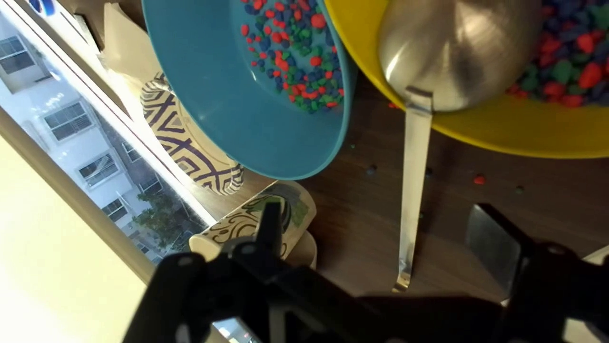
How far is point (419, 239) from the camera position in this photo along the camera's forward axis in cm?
30.8

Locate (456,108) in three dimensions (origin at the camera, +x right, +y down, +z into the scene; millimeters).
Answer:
(65, -28, 152)

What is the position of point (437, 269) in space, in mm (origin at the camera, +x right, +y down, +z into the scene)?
(118, 87, 316)

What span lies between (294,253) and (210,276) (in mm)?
291

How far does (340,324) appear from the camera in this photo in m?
0.07

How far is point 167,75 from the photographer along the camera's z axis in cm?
27.5

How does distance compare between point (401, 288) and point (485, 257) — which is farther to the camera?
point (401, 288)

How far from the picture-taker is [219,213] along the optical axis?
548 millimetres

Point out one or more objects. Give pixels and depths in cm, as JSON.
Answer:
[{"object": "round turquoise-blue bowl", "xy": [285, 143], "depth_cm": 28.9}, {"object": "long silver metal ladle", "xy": [415, 143], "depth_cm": 17.2}]

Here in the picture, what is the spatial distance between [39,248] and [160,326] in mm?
797

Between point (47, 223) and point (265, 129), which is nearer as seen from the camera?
point (265, 129)

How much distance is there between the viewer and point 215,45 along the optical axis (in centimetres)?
28.7

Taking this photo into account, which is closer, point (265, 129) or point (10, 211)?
point (265, 129)

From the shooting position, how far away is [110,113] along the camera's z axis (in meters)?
0.99

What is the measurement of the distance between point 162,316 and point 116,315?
75.1cm

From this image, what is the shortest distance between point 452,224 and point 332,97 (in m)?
0.14

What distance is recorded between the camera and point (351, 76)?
0.18 metres

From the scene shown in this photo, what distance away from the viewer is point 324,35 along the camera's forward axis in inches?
9.47
